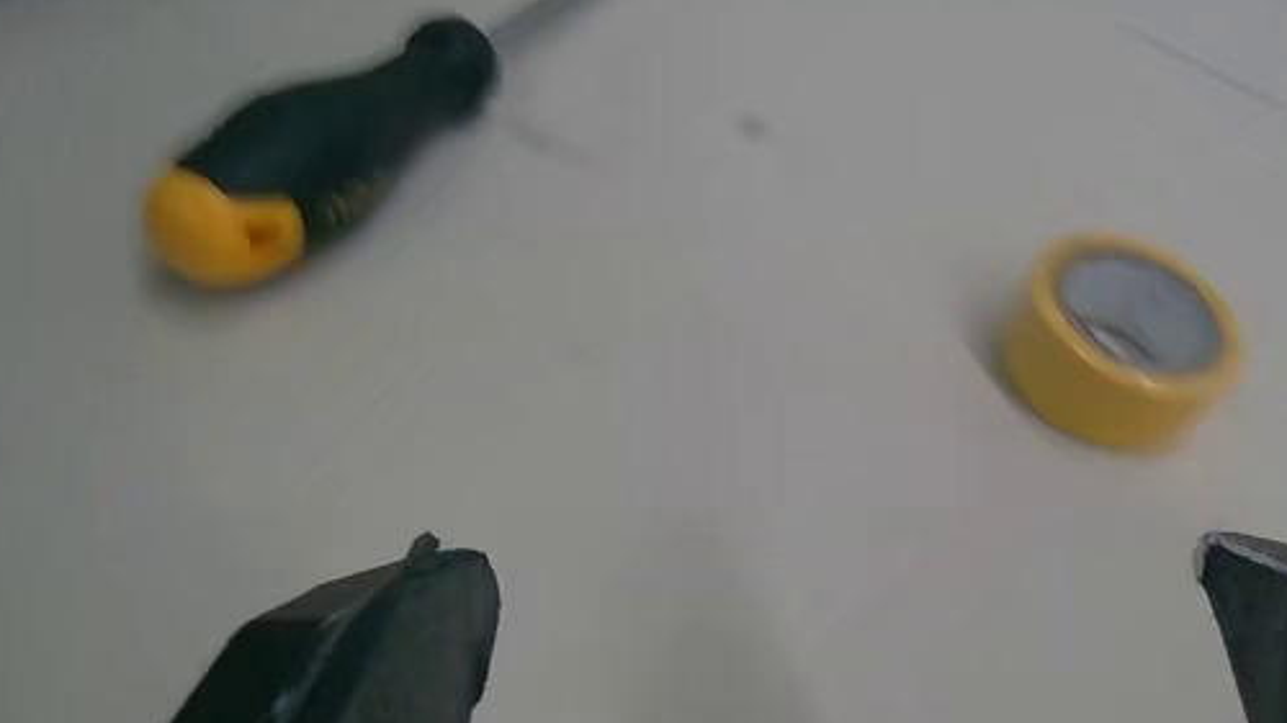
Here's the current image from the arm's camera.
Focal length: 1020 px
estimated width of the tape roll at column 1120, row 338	44 millimetres
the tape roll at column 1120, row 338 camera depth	203 millimetres
